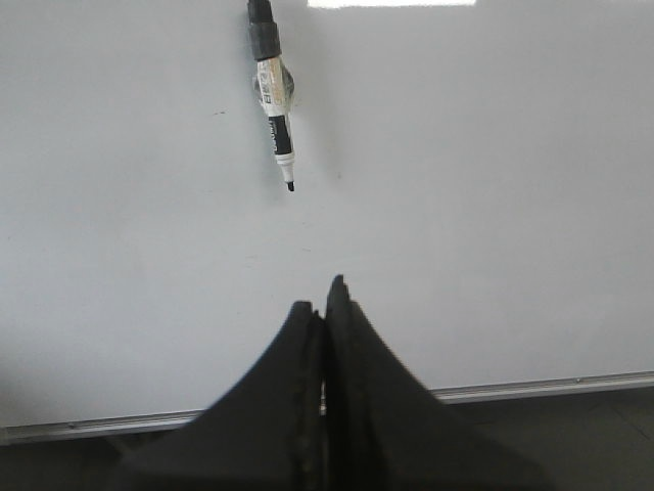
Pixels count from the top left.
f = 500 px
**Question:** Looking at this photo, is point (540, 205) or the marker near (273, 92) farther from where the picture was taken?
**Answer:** Point (540, 205).

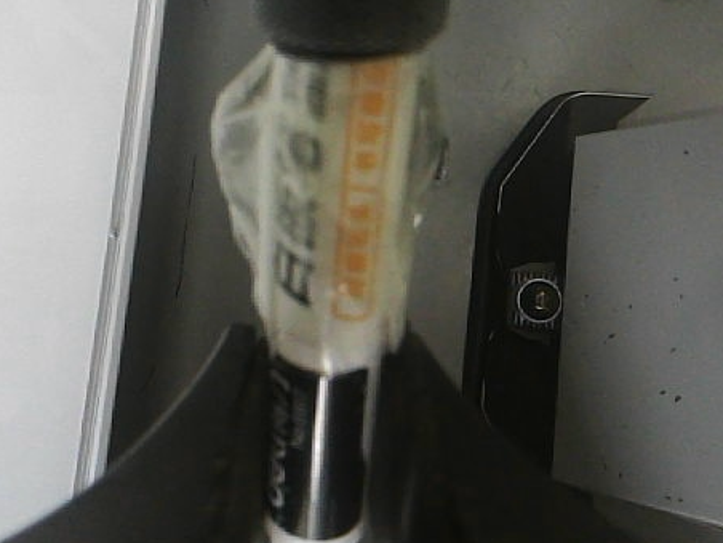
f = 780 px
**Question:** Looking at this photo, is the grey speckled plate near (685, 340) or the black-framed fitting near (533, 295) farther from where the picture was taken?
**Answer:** The black-framed fitting.

